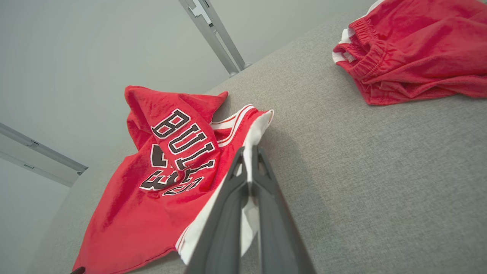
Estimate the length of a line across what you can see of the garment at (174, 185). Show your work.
Physical span ≈ 24.0 cm
Endpoints: (152, 260), (201, 95)
Span in pixels = sqrt((201 - 152)^2 + (260 - 95)^2) = 172 px
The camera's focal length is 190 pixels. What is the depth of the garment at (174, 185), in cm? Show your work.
Distance = focal length * physical span / span in pixels = 190 * 24.0 / 172 = 26.5 cm
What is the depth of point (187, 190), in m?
0.242
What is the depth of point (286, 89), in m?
0.297
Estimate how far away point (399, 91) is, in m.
0.189
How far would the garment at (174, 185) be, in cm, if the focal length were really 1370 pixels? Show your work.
Distance = focal length * physical span / span in pixels = 1370 * 24.0 / 172 = 191.2 cm
